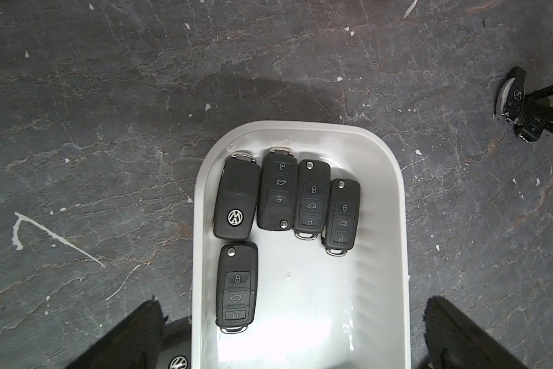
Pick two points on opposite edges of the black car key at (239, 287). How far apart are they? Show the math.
Actual size ≈ 3.2 cm
Edges: (216, 286), (256, 288)
Size in the image = √((256 − 216)² + (288 − 286)²) = 40 px
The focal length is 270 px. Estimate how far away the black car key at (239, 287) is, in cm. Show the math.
Distance from the camera = focal length × actual size ÷ size in the image = 270 × 3.2 ÷ 40 = 21.6 cm
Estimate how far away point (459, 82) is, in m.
0.34
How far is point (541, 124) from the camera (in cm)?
35.4
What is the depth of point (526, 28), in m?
0.39
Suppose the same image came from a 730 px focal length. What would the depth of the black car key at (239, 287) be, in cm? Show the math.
Distance from the camera = focal length × actual size ÷ size in the image = 730 × 3.2 ÷ 40 = 58.4 cm
